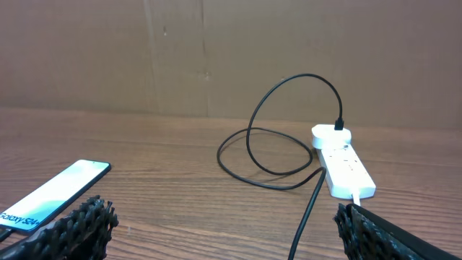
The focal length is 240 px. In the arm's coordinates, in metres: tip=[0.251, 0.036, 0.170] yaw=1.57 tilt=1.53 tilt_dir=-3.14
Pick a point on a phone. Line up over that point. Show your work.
Phone: at (36, 209)
Spot straight below the gripper: below the image
Error right in the image ≈ -0.282 m
Error up in the image ≈ 0.177 m
Image right, in the arm's axes = (cos(yaw), sin(yaw)) = (cos(1.57), sin(1.57)) = (0.001, 1.000)
Image up, in the arm's axes = (-sin(yaw), cos(yaw)) = (-1.000, 0.001)
Move = error right * image right + error up * image up = -0.282 * (0.001, 1.000) + 0.177 * (-1.000, 0.001) = (-0.177, -0.282) m
Goal = tip + move = (0.251, 0.036) + (-0.177, -0.282) = (0.074, -0.246) m
Length of the move = sqrt((-0.177)^2 + (-0.282)^2) = 0.333 m
Lined up before the move (within 0.02 m)? 0.333 >= 0.02, so no
